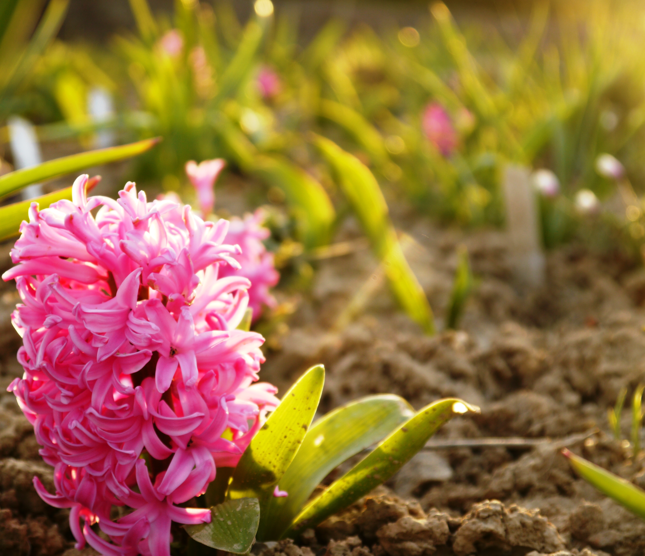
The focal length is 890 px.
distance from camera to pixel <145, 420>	29.4 cm
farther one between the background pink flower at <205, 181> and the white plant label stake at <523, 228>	The white plant label stake
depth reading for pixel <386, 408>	35.1 cm
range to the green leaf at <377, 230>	51.3 cm
